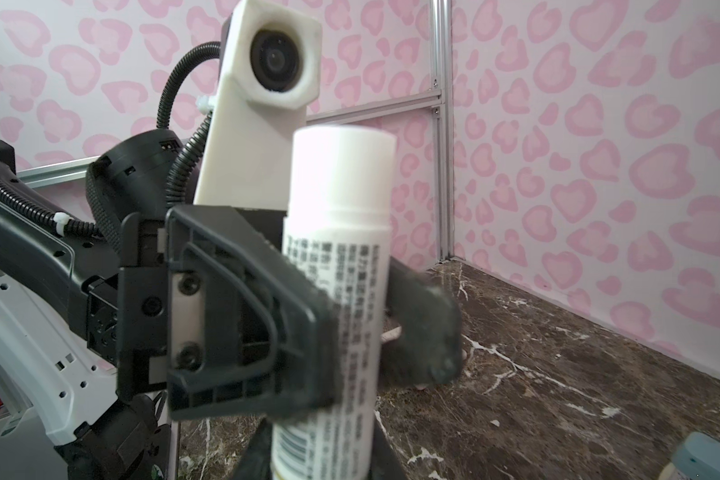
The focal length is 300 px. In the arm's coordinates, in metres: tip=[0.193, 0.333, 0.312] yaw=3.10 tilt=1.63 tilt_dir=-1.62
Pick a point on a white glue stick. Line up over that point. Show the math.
White glue stick: at (337, 246)
Spot straight below the gripper: (311, 410)
Error right in the image ≈ 0.015 m
Error up in the image ≈ -0.010 m (as if seen from straight overhead; perspective puts the point's pixel above the landing spot)
Image right, in the arm's axes = (cos(yaw), sin(yaw)) = (cos(3.10), sin(3.10)) = (-0.999, 0.042)
Image up, in the arm's axes = (-sin(yaw), cos(yaw)) = (-0.042, -0.999)
Move = error right × image right + error up × image up = 0.015 × (-0.999, 0.042) + (-0.010) × (-0.042, -0.999) = (-0.015, 0.011) m
Target = tip + move = (0.193, 0.333) + (-0.015, 0.011) = (0.178, 0.344) m
Length of the move = √((-0.015)² + 0.011²) = 0.019 m
Lined up before the move (within 0.02 m)? 0.019 < 0.02, so yes
